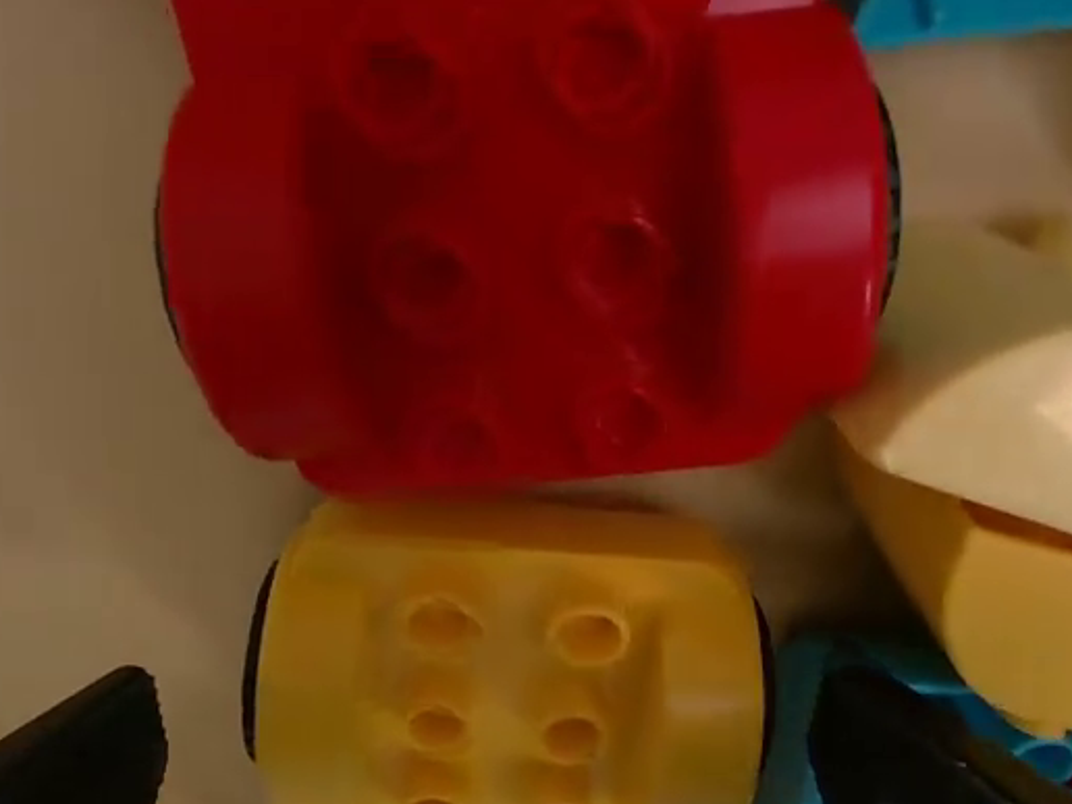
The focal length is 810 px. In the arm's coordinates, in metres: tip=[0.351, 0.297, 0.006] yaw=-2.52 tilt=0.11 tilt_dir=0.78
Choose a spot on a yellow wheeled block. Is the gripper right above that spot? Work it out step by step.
Yellow wheeled block: pixel (505, 667)
Spot straight below the gripper: (489, 709)
Gap right in the image ≈ 0.002 m
Gap up in the image ≈ 0.008 m
Image right, in the arm's axes = (cos(yaw), sin(yaw)) = (cos(-2.52), sin(-2.52)) = (-0.813, -0.582)
Image up, in the arm's axes = (-sin(yaw), cos(yaw)) = (0.582, -0.813)
Move = gap right × image right + gap up × image up = 0.002 × (-0.813, -0.582) + 0.008 × (0.582, -0.813) = (0.003, -0.008) m
Goal = tip + move = (0.351, 0.297) + (0.003, -0.008) = (0.354, 0.289) m
Distance to move = √(0.003² + (-0.008)²) = 0.009 m
Lined up (within 0.02 m)? 0.009 < 0.02, so yes
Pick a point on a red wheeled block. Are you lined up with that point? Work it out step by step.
Red wheeled block: pixel (518, 252)
Spot straight below the gripper: (489, 709)
Gap right in the image ≈ 0.002 m
Gap up in the image ≈ 0.055 m
Image right, in the arm's axes = (cos(yaw), sin(yaw)) = (cos(-2.52), sin(-2.52)) = (-0.813, -0.582)
Image up, in the arm's axes = (-sin(yaw), cos(yaw)) = (0.582, -0.813)
Move = gap right × image right + gap up × image up = 0.002 × (-0.813, -0.582) + 0.055 × (0.582, -0.813) = (0.030, -0.046) m
Goal = tip + move = (0.351, 0.297) + (0.030, -0.046) = (0.381, 0.251) m
Distance to move = √(0.030² + (-0.046)²) = 0.055 m
Lined up (within 0.02 m)? 0.055 ≥ 0.02, so no
